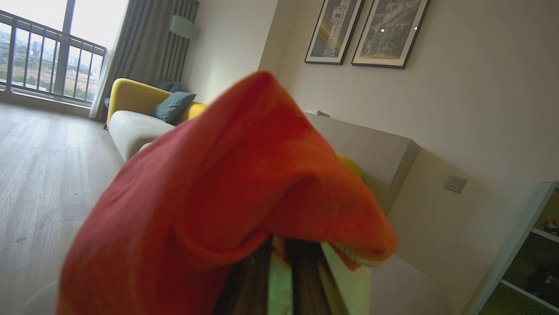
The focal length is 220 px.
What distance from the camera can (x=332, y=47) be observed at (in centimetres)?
167.7

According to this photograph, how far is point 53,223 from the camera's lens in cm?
88.8

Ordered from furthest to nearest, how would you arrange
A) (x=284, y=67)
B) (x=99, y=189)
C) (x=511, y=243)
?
(x=284, y=67) → (x=99, y=189) → (x=511, y=243)

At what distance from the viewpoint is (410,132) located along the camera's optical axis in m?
1.237

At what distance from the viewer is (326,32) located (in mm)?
1734

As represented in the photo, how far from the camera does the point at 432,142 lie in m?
1.154

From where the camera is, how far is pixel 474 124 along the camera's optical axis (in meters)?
1.033

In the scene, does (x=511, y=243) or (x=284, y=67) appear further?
(x=284, y=67)

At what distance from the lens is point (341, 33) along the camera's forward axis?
5.369 feet

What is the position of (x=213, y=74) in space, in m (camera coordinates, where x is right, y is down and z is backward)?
(-0.735, -0.914, -2.414)

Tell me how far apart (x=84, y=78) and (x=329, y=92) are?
309.5 cm

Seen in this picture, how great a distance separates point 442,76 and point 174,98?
2.186 metres

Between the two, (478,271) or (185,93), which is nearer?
(478,271)

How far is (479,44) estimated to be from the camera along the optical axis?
41.33 inches

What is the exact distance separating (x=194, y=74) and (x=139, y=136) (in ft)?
5.320

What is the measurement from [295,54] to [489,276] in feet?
6.418

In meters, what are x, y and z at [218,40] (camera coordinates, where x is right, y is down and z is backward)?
(-0.689, -1.313, -2.432)

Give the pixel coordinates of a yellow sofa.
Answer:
[140, 113]
